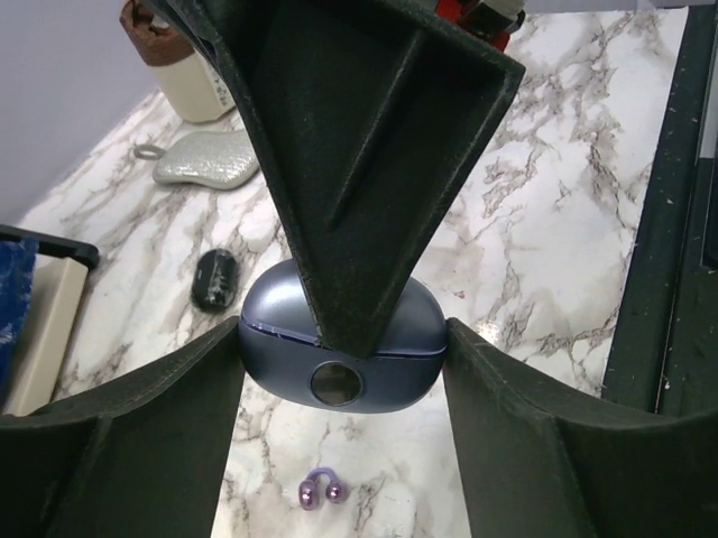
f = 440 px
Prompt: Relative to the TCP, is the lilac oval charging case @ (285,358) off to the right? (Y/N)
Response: N

